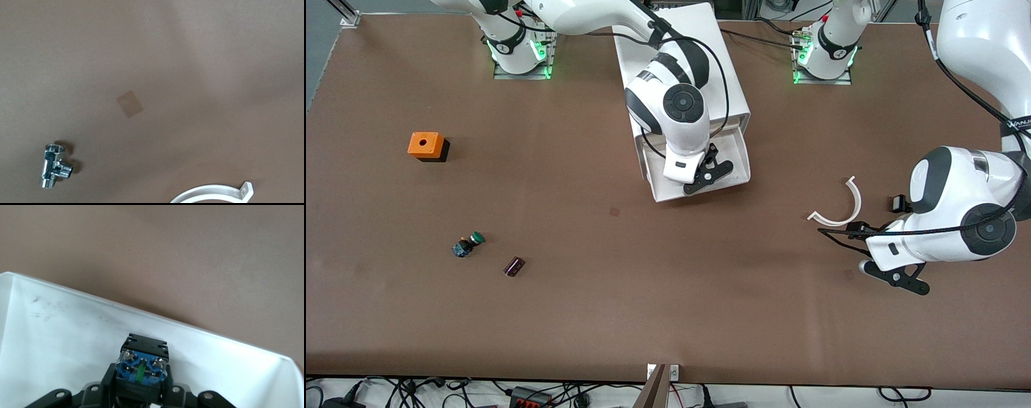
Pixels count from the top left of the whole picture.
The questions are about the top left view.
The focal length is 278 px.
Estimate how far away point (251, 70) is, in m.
0.340
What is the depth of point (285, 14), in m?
0.322
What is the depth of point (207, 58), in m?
0.335
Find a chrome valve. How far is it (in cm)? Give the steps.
Pixel: (53, 165)
Edge pixels: (42, 165), (73, 168)
Size in pixels = √((73 - 42)² + (168 - 165)²) = 31 px
Actual size ≈ 3.8 cm
Distance from the camera = focal length · actual size / size in pixels = 278 · 3.8 / 31 = 34.1 cm
